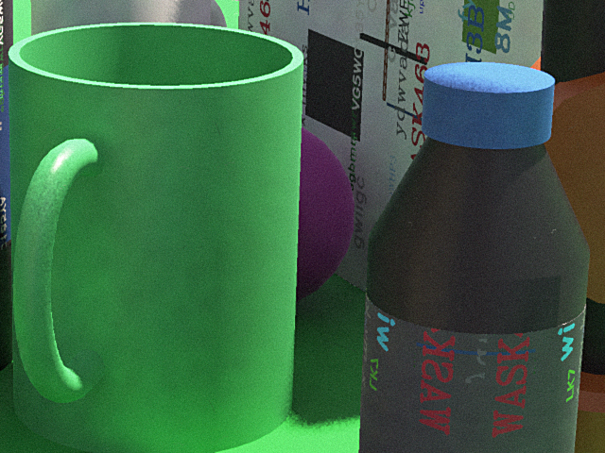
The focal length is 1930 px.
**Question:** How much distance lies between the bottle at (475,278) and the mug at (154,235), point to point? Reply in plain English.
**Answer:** I'd say 12.8 cm.

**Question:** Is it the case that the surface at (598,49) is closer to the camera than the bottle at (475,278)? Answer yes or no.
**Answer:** No.

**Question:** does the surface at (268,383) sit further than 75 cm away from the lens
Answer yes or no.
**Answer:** No.

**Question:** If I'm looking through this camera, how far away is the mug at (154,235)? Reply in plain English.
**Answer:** Its depth is about 53.0 cm.

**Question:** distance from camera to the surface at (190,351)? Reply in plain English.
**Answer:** Approximately 54.3 cm.

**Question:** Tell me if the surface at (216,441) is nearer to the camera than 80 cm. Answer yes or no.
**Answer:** Yes.

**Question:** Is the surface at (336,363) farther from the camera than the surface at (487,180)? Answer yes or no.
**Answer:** Yes.

